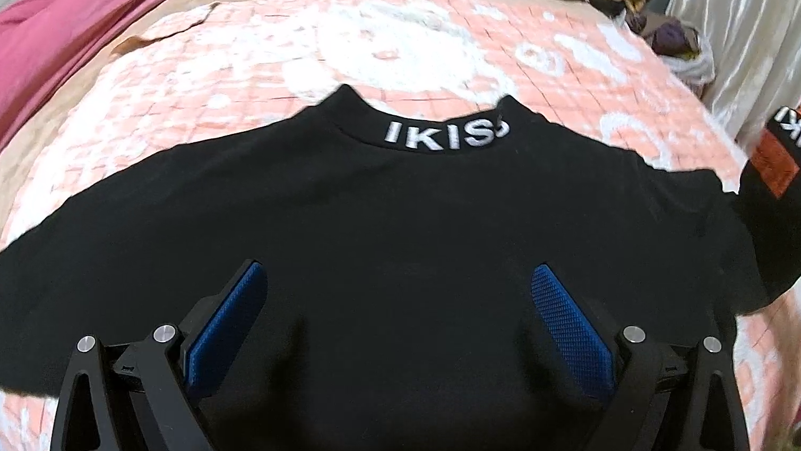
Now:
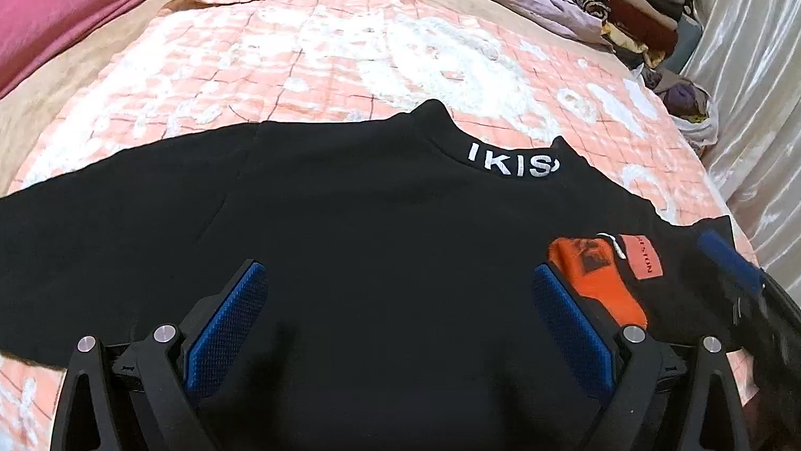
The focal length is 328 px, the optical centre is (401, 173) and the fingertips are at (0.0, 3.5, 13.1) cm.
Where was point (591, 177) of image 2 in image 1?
[553, 135]
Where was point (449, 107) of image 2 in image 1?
[378, 88]
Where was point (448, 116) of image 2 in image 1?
[362, 100]
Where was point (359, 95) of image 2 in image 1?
[277, 97]
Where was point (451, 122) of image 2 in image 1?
[366, 105]
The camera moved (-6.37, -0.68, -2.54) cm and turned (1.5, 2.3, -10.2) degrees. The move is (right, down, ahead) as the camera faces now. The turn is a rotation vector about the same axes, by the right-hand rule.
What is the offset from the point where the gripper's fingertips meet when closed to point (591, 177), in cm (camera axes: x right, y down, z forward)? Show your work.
In image 1: (553, 135)
Lens distortion: too large to triangulate
Estimated depth ≈ 26.3 cm
Right of the camera ≈ 17.4 cm
Down from the camera ≈ 0.3 cm
Offset = (right, down, depth) - fingertips = (17.4, 0.3, 26.3) - (0.0, 3.5, 13.1) = (17.4, -3.2, 13.2) cm
Between the fingers? no
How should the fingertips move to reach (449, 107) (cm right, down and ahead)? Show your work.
In image 1: (378, 88)
Lens distortion: small
Corrected for the turn = (378, 88) rotated by (-1.5, -2.3, 10.2) degrees = (380, 93)
Disparity in x = 380 - 449 = -69 px
Pixels from centre = 380 - 401 = -21 px
Depth = (focal length * move right - pixels from centre * move ahead) / disparity = (328 * (-6.37) - (-21) * (-2.54)) / (-69) = (-2089.36 - 53.34) / (-69) = -2142.7 / (-69) = 31.1 cm
Right of the camera ≈ 4.7 cm
Down from the camera ≈ -6.5 cm
Offset = (right, down, depth) - fingertips = (4.7, -6.5, 31.1) - (0.0, 3.5, 13.1) = (4.7, -10.0, 18.0) cm
Between the fingers? no
